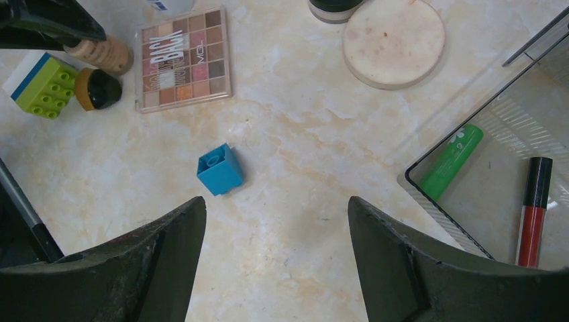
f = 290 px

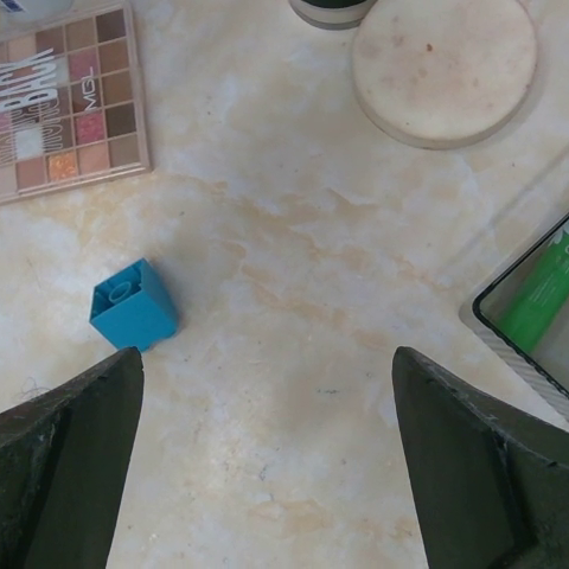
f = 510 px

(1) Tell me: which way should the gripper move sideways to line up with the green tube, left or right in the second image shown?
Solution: right
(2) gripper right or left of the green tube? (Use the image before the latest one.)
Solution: left
